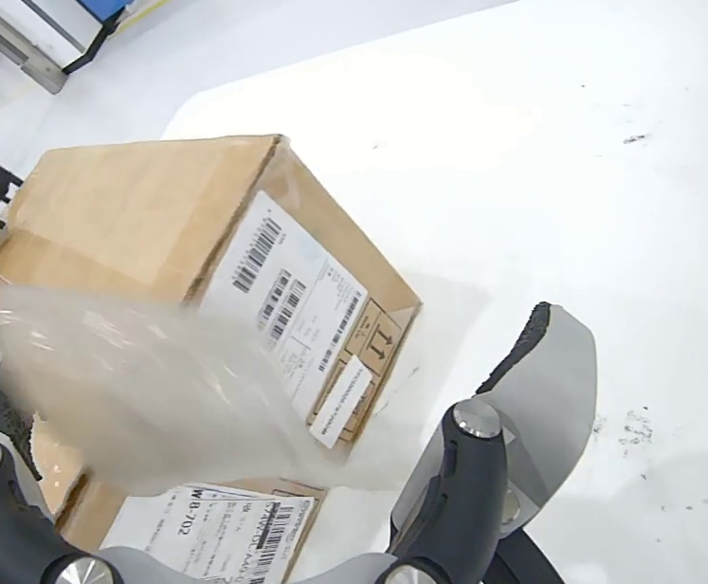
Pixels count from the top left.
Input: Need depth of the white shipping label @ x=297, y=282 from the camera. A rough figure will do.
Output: roughly 0.21 m
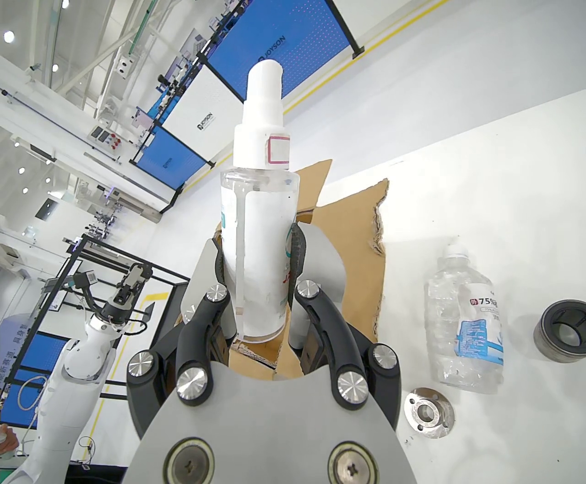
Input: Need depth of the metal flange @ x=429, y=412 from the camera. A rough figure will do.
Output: roughly 0.25 m
